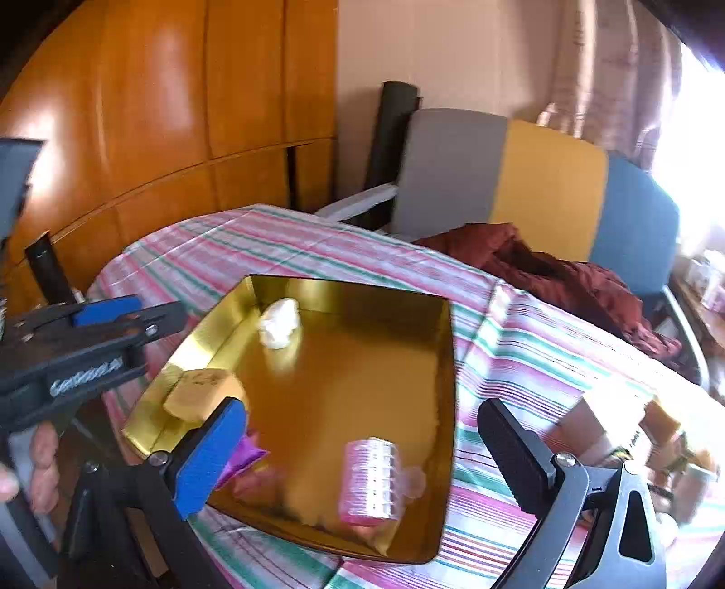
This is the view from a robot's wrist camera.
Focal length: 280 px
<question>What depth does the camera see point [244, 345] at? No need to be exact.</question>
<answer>~0.33 m</answer>
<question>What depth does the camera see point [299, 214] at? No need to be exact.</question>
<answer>~0.69 m</answer>
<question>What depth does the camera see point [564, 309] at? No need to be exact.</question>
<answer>~0.45 m</answer>
